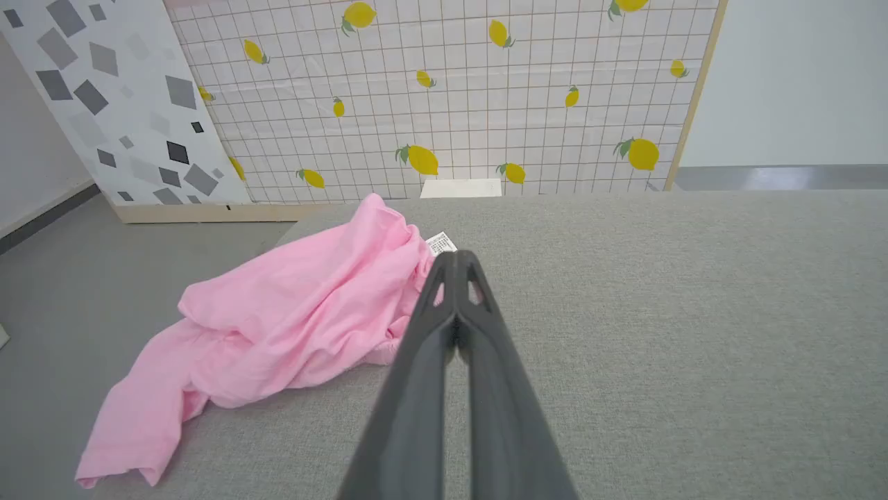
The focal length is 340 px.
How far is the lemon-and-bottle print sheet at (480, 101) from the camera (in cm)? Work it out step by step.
True span ≈ 124.5 cm
Opposite edges: (205, 101), (689, 101)
Apparent span = 689 - 205 = 484 px
Distance = focal length × true span / apparent span = 340 × 124.5 / 484 = 87.5 cm
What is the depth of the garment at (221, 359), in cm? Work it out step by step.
True span ≈ 27.7 cm
Opposite edges: (93, 426), (429, 252)
Apparent span = √((429 - 93)² + (426 - 252)²) = 378 px
Distance = focal length × true span / apparent span = 340 × 27.7 / 378 = 24.9 cm
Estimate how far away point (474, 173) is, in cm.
96.5
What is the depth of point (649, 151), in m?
0.88
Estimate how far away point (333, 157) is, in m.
0.97
